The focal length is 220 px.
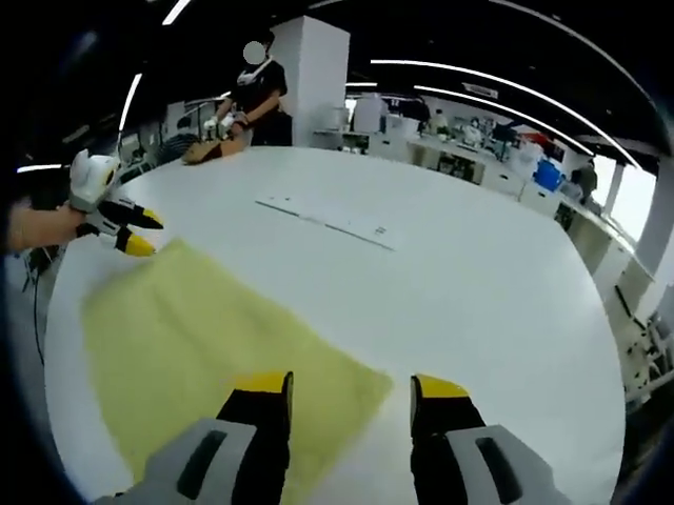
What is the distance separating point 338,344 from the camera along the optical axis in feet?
0.595

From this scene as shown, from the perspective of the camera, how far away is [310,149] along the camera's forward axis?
939mm

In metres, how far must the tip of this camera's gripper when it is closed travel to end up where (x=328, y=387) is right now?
0.043

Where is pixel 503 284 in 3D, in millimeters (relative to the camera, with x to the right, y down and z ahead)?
(214, 18, 254)

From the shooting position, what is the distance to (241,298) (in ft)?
0.680

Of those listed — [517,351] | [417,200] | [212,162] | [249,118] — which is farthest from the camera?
[249,118]

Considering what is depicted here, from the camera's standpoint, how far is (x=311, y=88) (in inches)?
78.50

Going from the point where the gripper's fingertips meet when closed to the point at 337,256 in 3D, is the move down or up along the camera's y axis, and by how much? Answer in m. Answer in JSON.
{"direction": "up", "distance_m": 0.075}

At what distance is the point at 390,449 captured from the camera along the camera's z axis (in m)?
0.114

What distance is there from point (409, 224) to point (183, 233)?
1.302 feet

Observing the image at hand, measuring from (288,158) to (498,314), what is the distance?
848 mm

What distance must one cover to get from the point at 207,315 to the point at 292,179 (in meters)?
0.450

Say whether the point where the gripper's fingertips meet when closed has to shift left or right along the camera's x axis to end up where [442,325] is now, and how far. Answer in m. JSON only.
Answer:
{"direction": "right", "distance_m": 0.082}

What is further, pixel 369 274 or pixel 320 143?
pixel 320 143

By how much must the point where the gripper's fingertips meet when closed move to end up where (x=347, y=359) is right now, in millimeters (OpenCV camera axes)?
(-12, 14, 39)

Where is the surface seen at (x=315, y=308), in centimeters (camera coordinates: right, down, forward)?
(-3.1, 3.6, 21.1)

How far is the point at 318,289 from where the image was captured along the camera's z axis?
0.231 m

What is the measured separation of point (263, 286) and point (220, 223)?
0.651ft

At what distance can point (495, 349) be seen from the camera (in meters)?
0.177

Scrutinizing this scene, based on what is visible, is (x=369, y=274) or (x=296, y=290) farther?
(x=369, y=274)

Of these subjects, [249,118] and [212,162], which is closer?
[212,162]

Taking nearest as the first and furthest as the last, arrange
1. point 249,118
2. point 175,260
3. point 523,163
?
1. point 175,260
2. point 249,118
3. point 523,163

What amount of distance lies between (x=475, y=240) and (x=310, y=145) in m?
2.646

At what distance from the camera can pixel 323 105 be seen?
7.455ft

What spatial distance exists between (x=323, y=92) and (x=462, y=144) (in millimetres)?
3809

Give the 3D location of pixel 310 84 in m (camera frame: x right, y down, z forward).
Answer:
(-0.456, -2.245, 1.945)

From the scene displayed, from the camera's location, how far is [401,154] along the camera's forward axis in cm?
191.4
